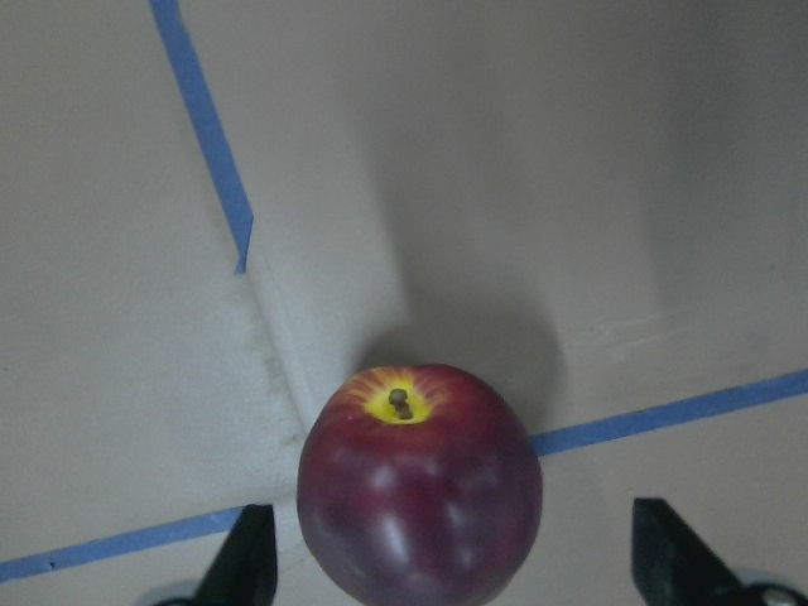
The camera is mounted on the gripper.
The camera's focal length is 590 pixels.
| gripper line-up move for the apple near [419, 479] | left by 0.3 inches, up by 0.3 inches |
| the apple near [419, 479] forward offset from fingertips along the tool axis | 0.4 inches |
